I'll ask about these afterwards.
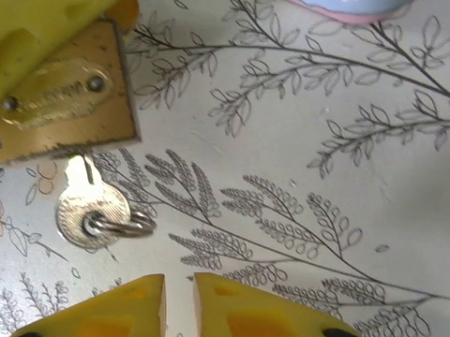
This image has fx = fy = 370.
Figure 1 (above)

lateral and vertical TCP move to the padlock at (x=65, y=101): left by 2.3 centimetres and up by 5.0 centimetres
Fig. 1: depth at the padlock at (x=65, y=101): 7.2 centimetres
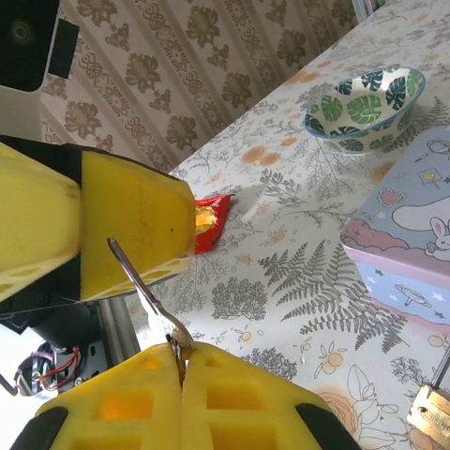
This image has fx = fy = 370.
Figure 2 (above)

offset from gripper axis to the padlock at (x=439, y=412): right by 14.6 centimetres and down by 10.9 centimetres
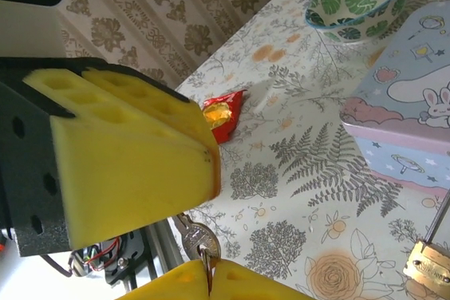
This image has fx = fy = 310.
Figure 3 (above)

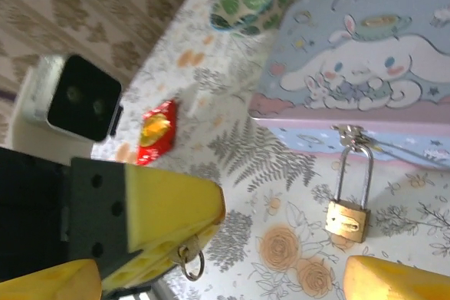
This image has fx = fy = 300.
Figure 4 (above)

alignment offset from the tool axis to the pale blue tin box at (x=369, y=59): right by 10.5 centimetres and up by 4.6 centimetres
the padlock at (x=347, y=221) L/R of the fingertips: right
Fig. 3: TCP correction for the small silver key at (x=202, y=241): left by 0.2 centimetres and up by 0.8 centimetres
